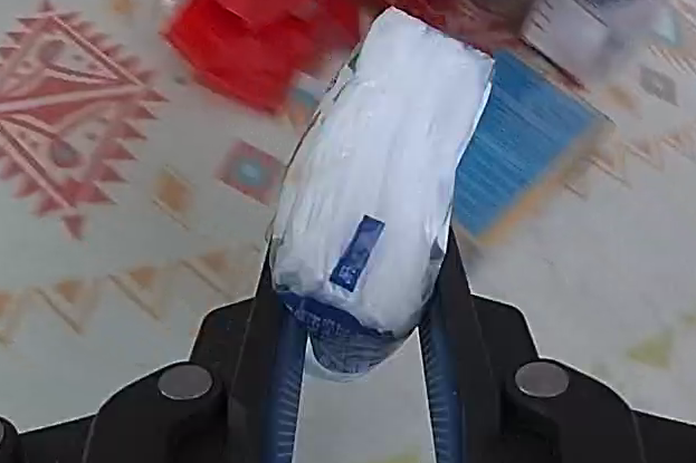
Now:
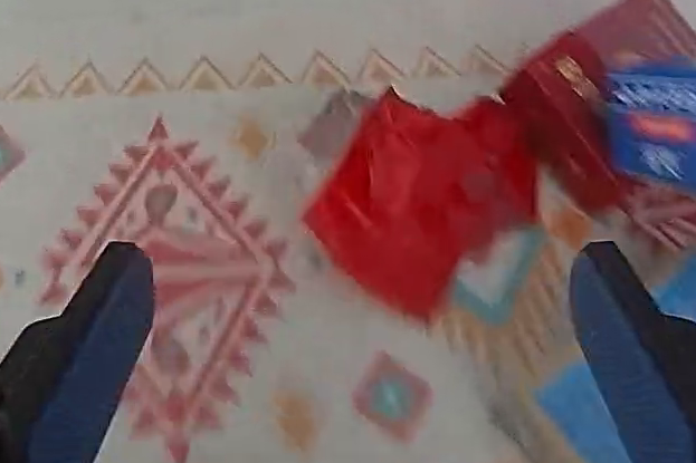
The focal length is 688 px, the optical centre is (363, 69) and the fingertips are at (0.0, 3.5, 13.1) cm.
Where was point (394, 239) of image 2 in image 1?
[241, 52]
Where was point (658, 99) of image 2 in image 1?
out of view
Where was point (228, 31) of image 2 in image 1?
out of view
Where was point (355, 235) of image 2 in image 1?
[209, 50]
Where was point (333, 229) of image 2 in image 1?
[191, 48]
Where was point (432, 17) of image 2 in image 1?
out of view
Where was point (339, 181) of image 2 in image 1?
[193, 9]
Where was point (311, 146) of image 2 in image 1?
out of view
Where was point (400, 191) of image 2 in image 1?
[242, 12]
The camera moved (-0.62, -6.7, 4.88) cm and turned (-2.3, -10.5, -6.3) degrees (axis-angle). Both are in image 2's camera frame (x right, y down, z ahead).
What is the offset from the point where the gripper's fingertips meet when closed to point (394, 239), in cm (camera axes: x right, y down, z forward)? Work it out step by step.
Same point in image 1: (241, 52)
Lens distortion: small
With the camera's turn undone = (241, 52) rotated by (2.3, 10.5, 6.3) degrees = (372, 19)
Shift in y = 19 - 239 = -220 px
Pixels from centre = 19 - 69 = -50 px
Depth = (focal length * move down - pixels from centre * move ahead) / shift = (688 * (-6.7) - (-50) * 4.88) / (-220) = (-4609.6 - (-244)) / (-220) = -4365.6 / (-220) = 19.8 cm
Right of the camera = (x - centre x) * depth / focal length = (394 - 363) * 19.8 / 688 = 0.9 cm
Down from the camera = (y - centre y) * depth / focal length = (239 - 69) * 19.8 / 688 = 4.9 cm
Offset = (right, down, depth) - fingertips = (0.9, 4.9, 19.8) - (0.0, 3.5, 13.1) = (0.9, 1.4, 6.7) cm
If I closed now, would that point be between the fingertips? no
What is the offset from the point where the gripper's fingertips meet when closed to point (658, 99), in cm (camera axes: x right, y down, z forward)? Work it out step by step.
Same point in image 1: out of view, so can't triangulate
Depth ≈ 18.2 cm
Right of the camera ≈ 8.3 cm
Down from the camera ≈ 0.9 cm
Offset = (right, down, depth) - fingertips = (8.3, 0.9, 18.2) - (0.0, 3.5, 13.1) = (8.3, -2.6, 5.1) cm
If I closed now, would that point be between the fingertips? no
